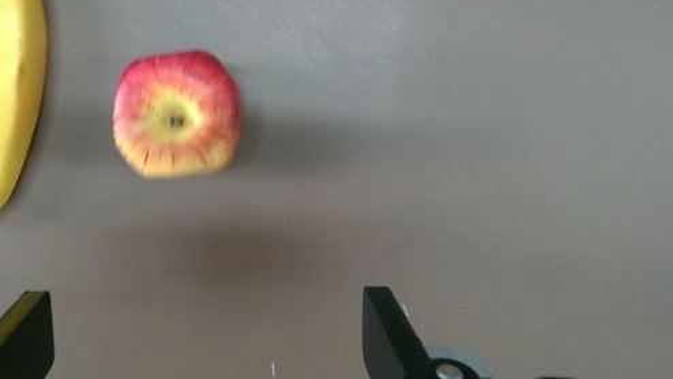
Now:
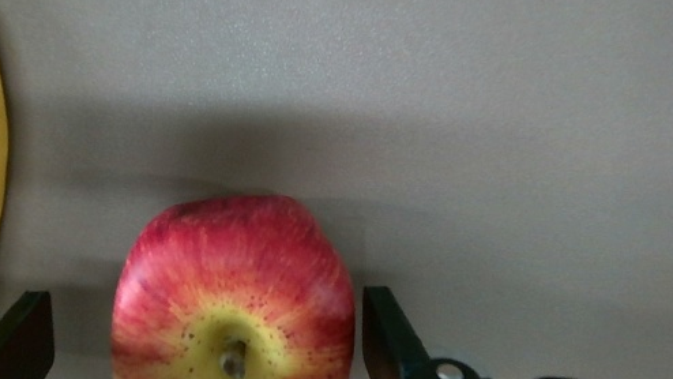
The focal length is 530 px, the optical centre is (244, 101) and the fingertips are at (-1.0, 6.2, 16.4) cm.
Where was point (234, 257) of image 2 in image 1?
[172, 68]
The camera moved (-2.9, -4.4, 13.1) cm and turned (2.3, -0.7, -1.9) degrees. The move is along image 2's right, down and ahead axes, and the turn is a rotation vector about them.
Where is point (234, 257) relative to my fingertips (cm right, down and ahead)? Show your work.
Match in image 1: (172, 68)
Lens distortion: small
Corrected for the turn = (172, 68) rotated by (-2.3, 0.7, 1.9) degrees = (179, 87)
Parallax in y = 87 - 257 = -170 px
Pixels from centre = 87 - 101 = -14 px
Depth = (focal length * move down - pixels from centre * move ahead) / parallax = (530 * (-4.4) - (-14) * 13.1) / (-170) = (-2332 - (-183.4)) / (-170) = -2148.6 / (-170) = 12.6 cm
Right of the camera = (x - centre x) * depth / focal length = (234 - 244) * 12.6 / 530 = -0.2 cm
Down from the camera = (y - centre y) * depth / focal length = (257 - 101) * 12.6 / 530 = 3.7 cm
From the fingertips = (right, down, depth) - fingertips = (-0.2, 3.7, 12.6) - (-1.0, 6.2, 16.4) = (0.8, -2.5, -3.8) cm
Between the fingers? no
